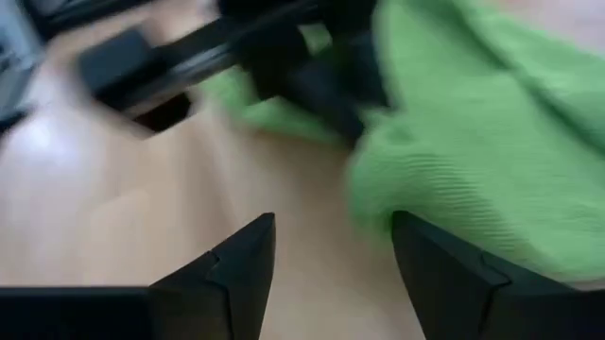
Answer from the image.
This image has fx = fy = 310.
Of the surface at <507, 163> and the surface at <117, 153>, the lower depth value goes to the surface at <507, 163>.
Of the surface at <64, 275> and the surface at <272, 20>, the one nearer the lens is the surface at <272, 20>.
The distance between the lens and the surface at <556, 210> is 14.8 cm.
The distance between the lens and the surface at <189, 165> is 22.3 cm.
